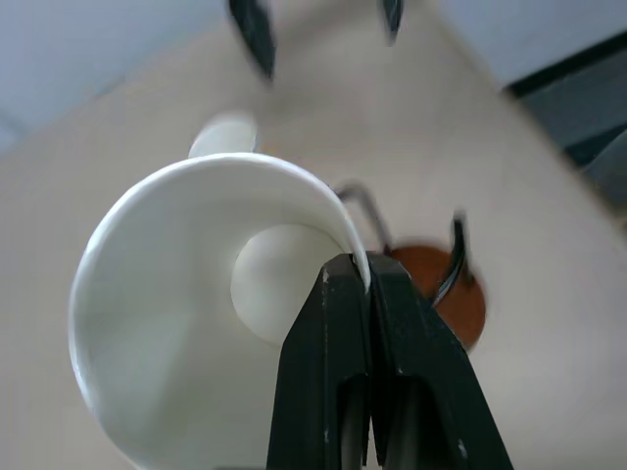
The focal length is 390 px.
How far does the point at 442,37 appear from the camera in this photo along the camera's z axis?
0.399m

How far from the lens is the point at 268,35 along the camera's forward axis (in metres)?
0.215

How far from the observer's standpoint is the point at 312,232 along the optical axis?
0.444 ft

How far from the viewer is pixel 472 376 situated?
0.060 meters

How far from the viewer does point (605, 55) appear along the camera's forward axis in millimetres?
938

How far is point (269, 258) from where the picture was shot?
0.143 m

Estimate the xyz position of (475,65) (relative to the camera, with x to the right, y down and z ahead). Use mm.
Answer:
(158, -167, 372)

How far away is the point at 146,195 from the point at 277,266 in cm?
6.9

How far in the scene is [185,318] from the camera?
124 millimetres

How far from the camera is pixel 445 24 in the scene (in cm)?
40.4

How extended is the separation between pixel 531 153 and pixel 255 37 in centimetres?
24.5

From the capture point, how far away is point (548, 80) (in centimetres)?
96.7

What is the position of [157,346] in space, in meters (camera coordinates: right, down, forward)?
(-0.042, 0.030, 0.104)

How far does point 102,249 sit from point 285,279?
0.071 metres

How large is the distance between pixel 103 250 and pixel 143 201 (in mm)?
13

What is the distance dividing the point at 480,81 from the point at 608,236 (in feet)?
0.593

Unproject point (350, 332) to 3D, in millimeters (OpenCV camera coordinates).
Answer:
(6, 16, 64)
